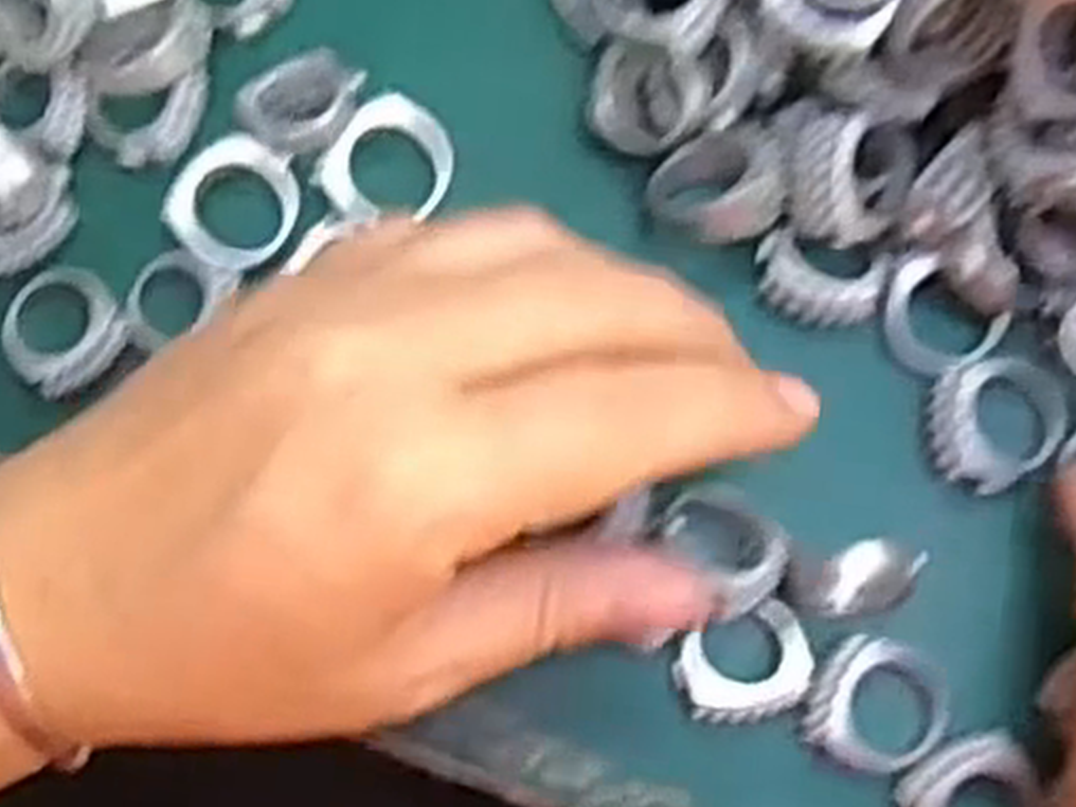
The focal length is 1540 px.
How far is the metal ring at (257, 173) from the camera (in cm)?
30.7
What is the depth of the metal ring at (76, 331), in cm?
31.1
